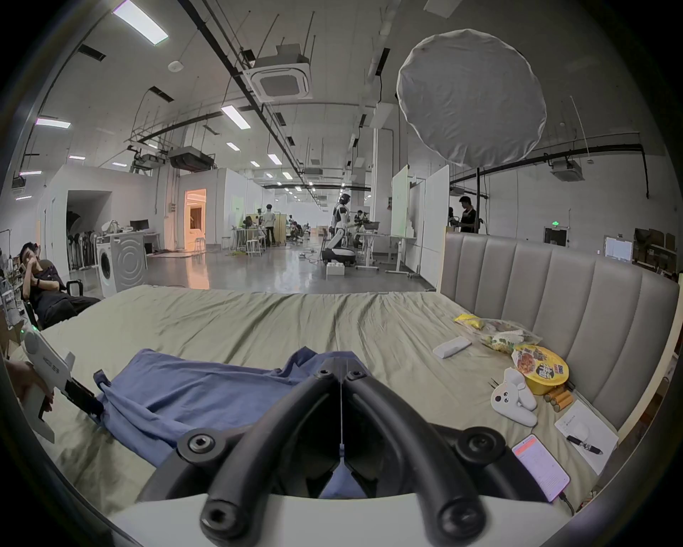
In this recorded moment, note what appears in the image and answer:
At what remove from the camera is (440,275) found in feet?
3.457

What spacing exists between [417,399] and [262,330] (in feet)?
1.656

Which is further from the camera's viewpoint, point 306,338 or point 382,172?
point 382,172

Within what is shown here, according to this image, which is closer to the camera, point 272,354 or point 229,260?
point 272,354

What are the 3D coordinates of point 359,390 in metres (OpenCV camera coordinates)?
(0.007, 0.050, 0.078)

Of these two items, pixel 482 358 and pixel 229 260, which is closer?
pixel 482 358

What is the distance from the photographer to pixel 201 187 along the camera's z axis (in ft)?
18.782

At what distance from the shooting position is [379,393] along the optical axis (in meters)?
0.072

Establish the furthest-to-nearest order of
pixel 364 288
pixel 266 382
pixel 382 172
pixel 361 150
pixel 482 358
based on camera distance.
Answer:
pixel 361 150 → pixel 382 172 → pixel 364 288 → pixel 482 358 → pixel 266 382

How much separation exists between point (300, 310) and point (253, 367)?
0.378 m

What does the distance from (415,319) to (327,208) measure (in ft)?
22.209

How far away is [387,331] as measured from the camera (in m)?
0.660

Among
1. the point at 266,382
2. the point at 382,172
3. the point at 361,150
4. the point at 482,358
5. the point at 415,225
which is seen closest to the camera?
the point at 266,382

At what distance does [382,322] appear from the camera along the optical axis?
2.374 feet

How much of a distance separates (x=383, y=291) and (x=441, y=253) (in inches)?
69.55

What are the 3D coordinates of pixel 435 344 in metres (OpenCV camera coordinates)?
(0.294, 0.221, 0.568)

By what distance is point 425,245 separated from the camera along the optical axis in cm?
318.3

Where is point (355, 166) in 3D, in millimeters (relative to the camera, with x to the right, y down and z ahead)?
(513, -3930, 6714)

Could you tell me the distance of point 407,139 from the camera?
5272 mm

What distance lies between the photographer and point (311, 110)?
17.081 ft

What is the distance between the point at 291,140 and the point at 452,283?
7.821m

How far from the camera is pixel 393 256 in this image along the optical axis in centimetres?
539.9

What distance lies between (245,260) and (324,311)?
456.2 centimetres
